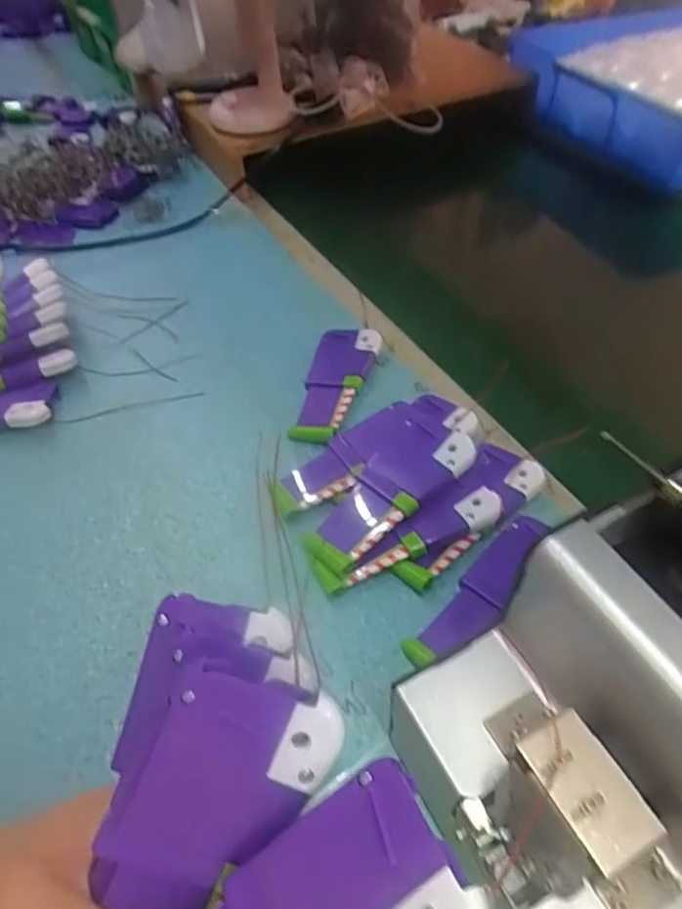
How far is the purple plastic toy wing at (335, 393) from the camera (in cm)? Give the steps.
Edge pixels: (360, 328), (300, 442)
Physical size ≈ 10.3 cm
Size in the image = √((360 - 300)² + (442 - 328)²) = 129 px
Focal length ≈ 590 px
Depth = focal length × physical size / size in the image = 590 × 10.3 / 129 = 47.1 cm
